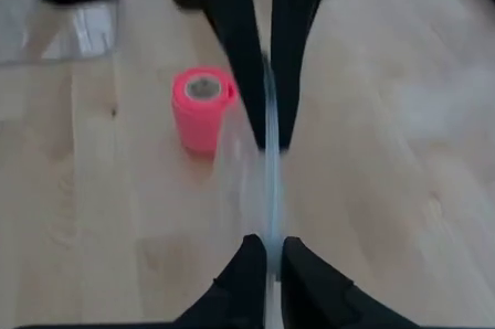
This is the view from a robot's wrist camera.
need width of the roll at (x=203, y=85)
4.1 centimetres
